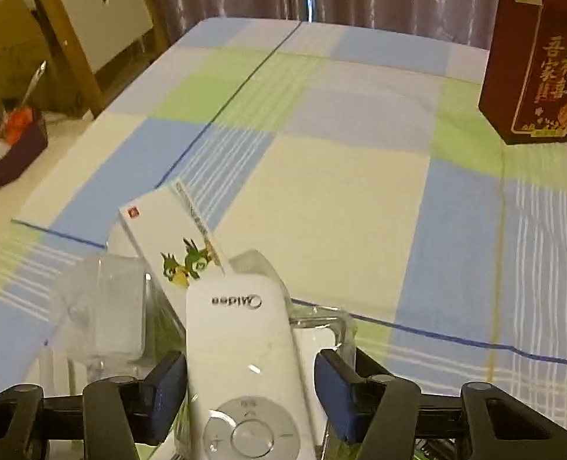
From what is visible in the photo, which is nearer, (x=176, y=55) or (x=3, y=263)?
(x=3, y=263)

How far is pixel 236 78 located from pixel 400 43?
229 millimetres

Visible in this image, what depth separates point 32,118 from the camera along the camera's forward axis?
2.839ft

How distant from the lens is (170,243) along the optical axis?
0.715ft

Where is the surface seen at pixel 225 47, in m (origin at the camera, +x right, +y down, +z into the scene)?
(-0.072, -0.241, 0.539)

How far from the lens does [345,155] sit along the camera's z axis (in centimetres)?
37.7

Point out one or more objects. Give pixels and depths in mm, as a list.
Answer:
- white Midea remote [239, 352]: 133 mm
- table [354, 191]: 346 mm
- dark red box [545, 65]: 319 mm

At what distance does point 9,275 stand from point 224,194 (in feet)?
0.627

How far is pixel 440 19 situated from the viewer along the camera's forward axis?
124.9 centimetres

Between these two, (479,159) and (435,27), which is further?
(435,27)

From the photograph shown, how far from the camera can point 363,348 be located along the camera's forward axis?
0.256 meters

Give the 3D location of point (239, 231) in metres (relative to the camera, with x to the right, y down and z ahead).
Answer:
(-0.033, 0.001, 0.325)

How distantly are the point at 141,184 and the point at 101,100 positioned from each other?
768mm

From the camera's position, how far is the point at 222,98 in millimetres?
451

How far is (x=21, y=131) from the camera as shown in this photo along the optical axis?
0.842m

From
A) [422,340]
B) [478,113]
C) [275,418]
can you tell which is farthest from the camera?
[478,113]

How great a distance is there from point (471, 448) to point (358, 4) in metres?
1.480

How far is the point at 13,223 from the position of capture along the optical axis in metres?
0.345
